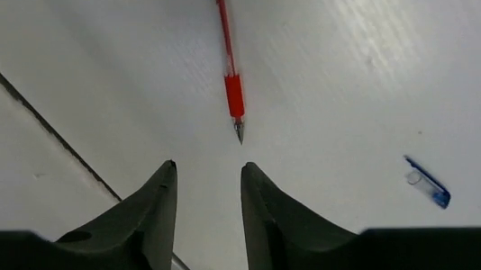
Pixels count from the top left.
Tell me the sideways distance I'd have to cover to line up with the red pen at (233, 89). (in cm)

Right by 1.6 cm.

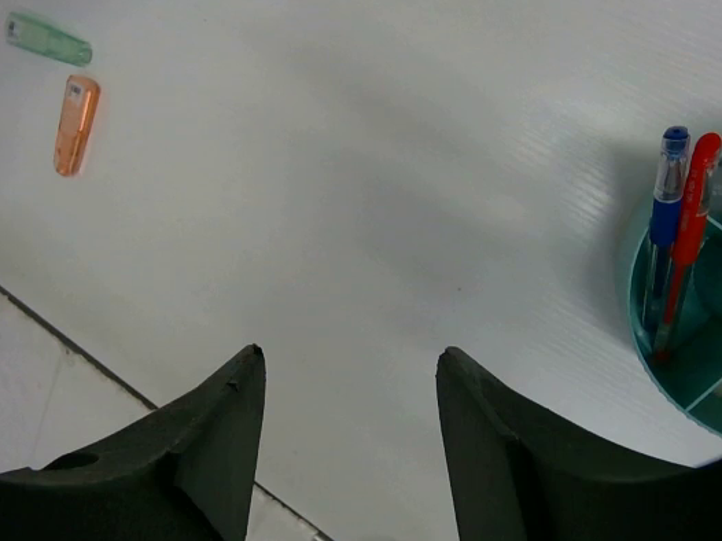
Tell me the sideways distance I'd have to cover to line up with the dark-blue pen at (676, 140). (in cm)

Right by 12.0 cm.

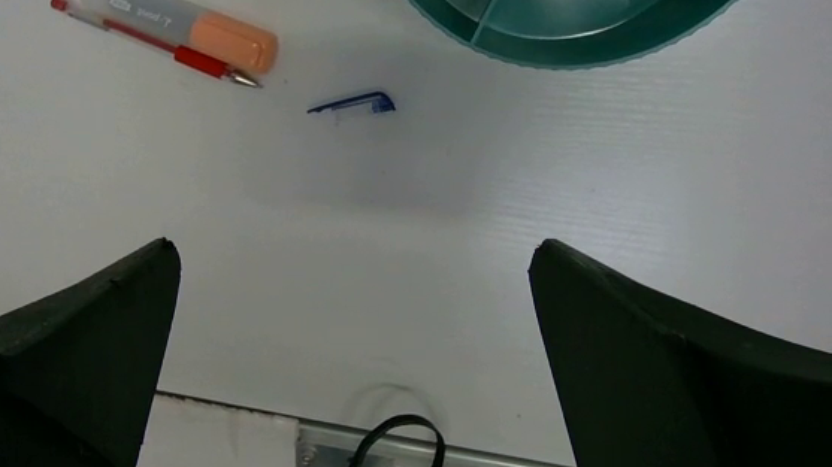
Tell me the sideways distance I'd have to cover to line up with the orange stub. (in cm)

Left by 6.1 cm.

